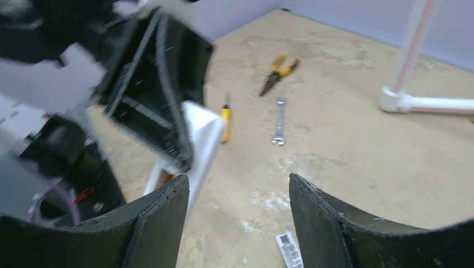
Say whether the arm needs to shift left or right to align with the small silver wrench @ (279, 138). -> Right.
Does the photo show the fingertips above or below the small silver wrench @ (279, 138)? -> Below.
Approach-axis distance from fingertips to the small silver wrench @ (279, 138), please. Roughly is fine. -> 24 cm.
